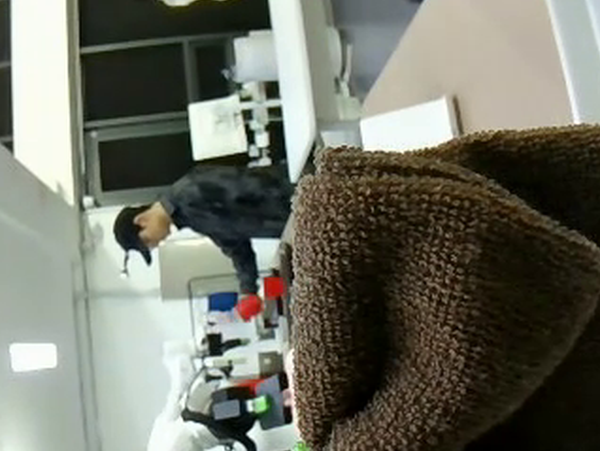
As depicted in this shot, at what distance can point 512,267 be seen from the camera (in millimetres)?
107

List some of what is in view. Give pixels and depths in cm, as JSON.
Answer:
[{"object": "brown cloth", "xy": [466, 300], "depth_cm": 10.7}]

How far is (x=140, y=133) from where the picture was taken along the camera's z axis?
257.41 inches

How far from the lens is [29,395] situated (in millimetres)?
4145

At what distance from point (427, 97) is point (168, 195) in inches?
78.07

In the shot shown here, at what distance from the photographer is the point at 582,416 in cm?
12.9

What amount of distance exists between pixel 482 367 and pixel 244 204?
8.289 feet

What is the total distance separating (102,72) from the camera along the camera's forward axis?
649.9cm

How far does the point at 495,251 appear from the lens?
0.107 m

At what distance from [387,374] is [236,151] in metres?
5.118

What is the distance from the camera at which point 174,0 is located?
550.6 cm

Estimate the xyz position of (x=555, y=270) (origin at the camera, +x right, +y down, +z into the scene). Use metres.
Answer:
(0.042, 0.007, 0.107)

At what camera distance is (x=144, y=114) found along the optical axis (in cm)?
653.7

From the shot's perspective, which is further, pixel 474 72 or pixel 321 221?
pixel 474 72

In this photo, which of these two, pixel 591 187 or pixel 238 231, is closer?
pixel 591 187

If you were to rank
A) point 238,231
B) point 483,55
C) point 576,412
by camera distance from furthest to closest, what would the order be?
point 238,231, point 483,55, point 576,412

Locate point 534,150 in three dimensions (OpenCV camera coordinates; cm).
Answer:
(4.4, -1.5, 12.5)

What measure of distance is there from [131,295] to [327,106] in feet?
14.361
